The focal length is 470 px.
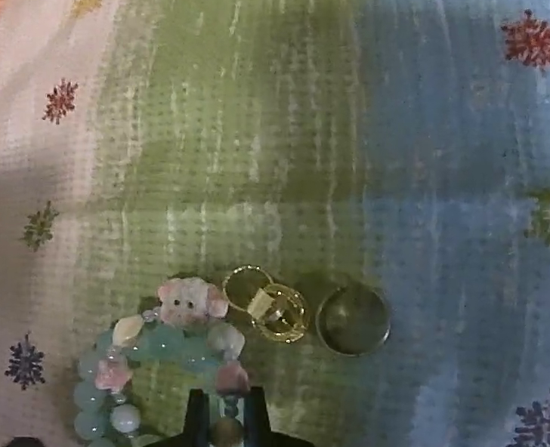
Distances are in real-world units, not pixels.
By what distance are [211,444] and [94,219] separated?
0.10 m

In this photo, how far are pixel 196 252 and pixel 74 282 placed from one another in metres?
0.05

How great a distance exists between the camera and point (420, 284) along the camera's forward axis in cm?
12.4

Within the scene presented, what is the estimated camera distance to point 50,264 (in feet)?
0.56

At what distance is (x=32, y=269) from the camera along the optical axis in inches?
6.83

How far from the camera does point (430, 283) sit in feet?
0.40

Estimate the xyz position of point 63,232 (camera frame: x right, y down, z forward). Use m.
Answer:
(-0.084, 0.002, 0.172)

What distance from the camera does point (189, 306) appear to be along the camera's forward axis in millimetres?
139

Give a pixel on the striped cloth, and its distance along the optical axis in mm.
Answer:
(456, 107), 131 mm

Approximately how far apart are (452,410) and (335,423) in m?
0.03

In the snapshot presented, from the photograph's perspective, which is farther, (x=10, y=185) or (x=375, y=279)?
(x=10, y=185)

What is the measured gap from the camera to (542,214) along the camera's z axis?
0.12 m

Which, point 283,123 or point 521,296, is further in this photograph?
point 283,123

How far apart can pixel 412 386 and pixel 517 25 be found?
0.391 ft

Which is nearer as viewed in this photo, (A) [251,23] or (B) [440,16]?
(B) [440,16]

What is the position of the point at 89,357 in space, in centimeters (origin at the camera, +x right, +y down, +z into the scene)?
(-6.6, 4.7, 15.0)

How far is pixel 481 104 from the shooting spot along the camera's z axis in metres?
0.13

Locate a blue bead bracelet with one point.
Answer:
[154,379]

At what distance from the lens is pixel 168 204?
0.16m
